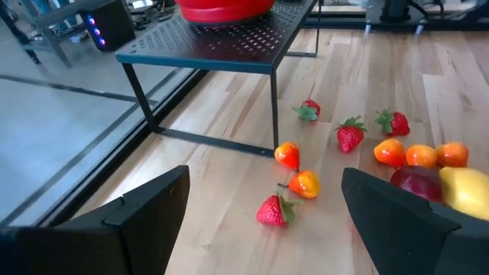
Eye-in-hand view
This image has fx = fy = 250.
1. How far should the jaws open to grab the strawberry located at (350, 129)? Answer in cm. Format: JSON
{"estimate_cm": 4.0}
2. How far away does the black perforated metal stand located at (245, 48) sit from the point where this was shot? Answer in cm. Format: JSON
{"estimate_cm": 28.5}
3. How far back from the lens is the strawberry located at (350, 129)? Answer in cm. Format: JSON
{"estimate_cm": 32.3}
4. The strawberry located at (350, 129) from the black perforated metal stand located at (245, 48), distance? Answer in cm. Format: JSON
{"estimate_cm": 16.9}
